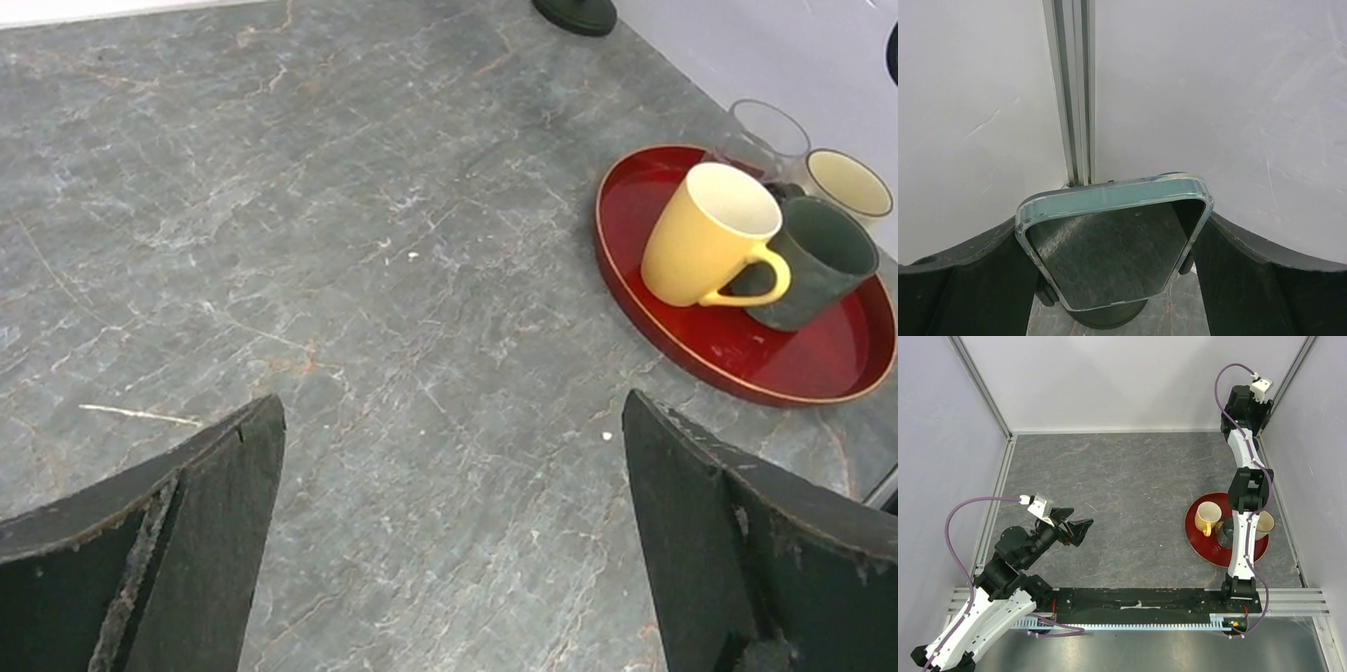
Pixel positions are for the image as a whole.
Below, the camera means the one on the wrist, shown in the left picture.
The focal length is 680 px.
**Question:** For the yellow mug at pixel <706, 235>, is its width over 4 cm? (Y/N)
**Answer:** Y

